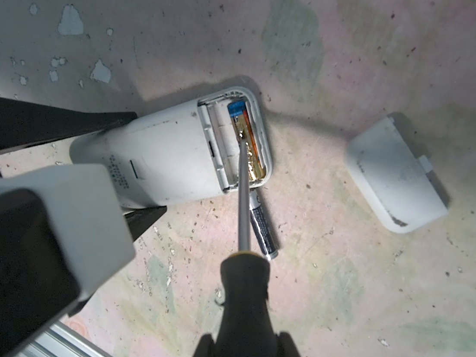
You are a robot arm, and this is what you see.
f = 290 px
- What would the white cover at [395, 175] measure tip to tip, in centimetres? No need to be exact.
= 5
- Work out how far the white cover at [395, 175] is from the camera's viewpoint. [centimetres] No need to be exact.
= 15
